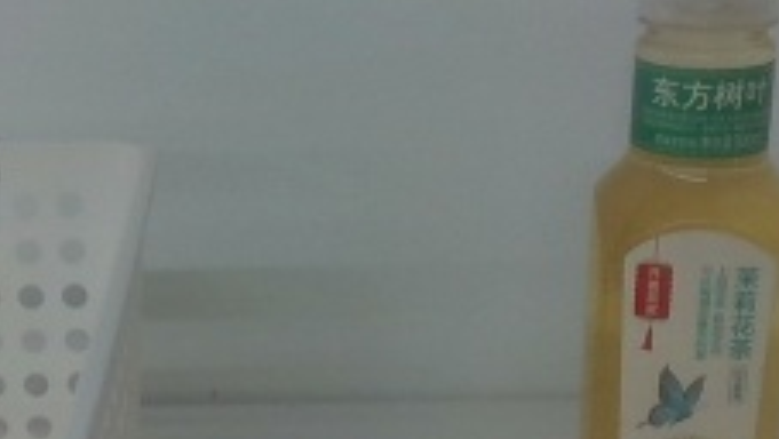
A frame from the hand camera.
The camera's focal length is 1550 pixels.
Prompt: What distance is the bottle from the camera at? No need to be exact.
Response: About 0.47 m

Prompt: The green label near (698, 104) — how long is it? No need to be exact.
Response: About 0.04 m

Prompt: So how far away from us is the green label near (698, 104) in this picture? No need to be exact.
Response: About 0.46 m

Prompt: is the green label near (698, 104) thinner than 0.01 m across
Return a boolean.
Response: False

